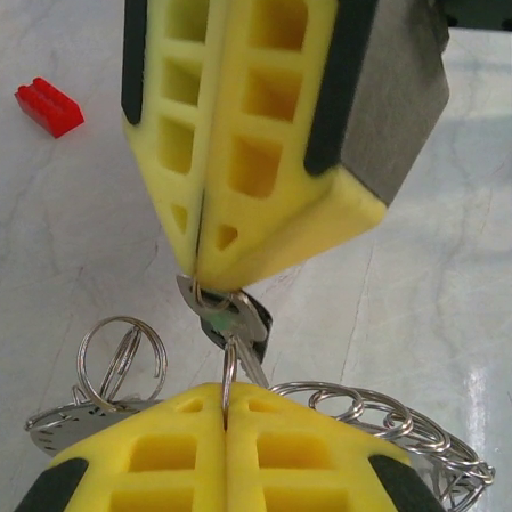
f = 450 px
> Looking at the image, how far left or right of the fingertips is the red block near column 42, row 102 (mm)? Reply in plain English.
Measured left/right from the fingertips, the red block near column 42, row 102 sits 160 millimeters left.
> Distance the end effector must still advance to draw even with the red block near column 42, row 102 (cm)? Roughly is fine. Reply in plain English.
Ignoring sideways offset, the red block near column 42, row 102 is ahead of the fingertips along the gripper's pointing direction by 34 centimeters.
